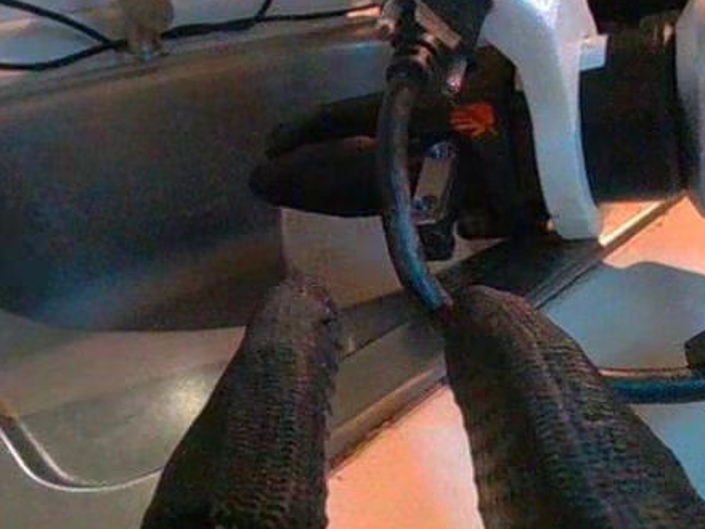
**Question:** need distance the spot at [678, 118] to the spot at [538, 463]
(Unit: millimeters)
**Answer:** 131 mm

**Question:** the depth at the spot at [678, 118] in millimeters?
**Answer:** 165 mm

**Question:** Depth-wise, the spot at [522, 343] or the spot at [623, 73]: which comes first?
**Answer:** the spot at [522, 343]

**Question:** Of the two, the spot at [90, 516] and the spot at [533, 476], which one is farther back?
**Answer:** the spot at [90, 516]

